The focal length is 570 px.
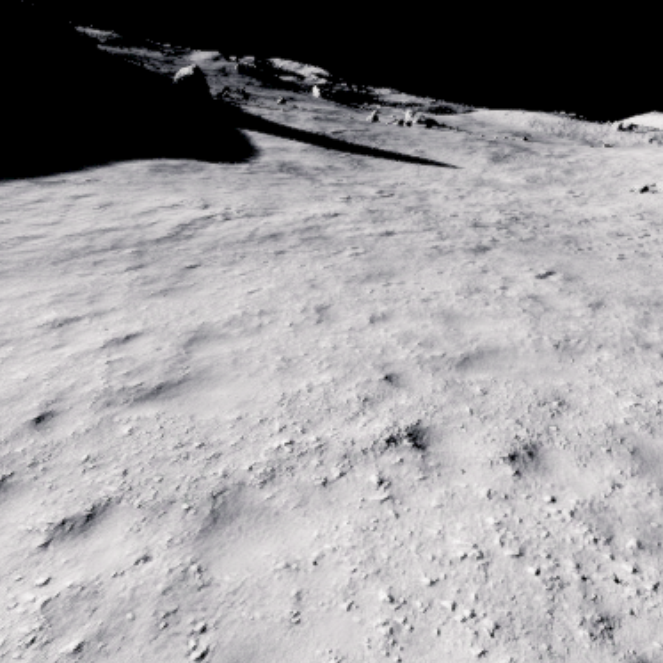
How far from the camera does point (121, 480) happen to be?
18.0 feet

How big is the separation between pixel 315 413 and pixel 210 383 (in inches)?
60.8

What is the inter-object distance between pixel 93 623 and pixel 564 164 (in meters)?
44.1

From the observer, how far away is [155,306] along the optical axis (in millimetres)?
10059

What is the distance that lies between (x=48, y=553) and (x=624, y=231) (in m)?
19.6

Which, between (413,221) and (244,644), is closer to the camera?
(244,644)

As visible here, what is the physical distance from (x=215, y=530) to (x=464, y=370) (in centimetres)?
413

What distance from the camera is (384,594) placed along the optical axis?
4.35 metres

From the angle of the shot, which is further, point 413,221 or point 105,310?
point 413,221

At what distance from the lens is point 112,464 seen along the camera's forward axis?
18.8 feet

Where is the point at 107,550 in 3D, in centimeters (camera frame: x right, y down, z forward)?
(-178, 169, 469)

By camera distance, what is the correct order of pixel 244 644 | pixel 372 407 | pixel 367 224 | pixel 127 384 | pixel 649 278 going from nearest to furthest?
pixel 244 644 < pixel 372 407 < pixel 127 384 < pixel 649 278 < pixel 367 224

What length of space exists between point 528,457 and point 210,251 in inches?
378

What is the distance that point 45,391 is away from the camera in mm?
7093

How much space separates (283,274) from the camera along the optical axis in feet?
38.9

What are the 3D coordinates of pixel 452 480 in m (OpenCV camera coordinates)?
(1.09, 1.32, 5.55)

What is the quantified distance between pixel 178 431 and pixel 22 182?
1819 centimetres

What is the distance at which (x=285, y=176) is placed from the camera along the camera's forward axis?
93.3 ft

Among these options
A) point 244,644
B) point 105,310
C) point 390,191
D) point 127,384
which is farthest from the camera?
point 390,191

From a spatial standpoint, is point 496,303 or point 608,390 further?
point 496,303

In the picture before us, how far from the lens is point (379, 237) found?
52.0ft

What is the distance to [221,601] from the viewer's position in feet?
14.0

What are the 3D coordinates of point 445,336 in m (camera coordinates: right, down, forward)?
(1.72, 0.02, 8.92)
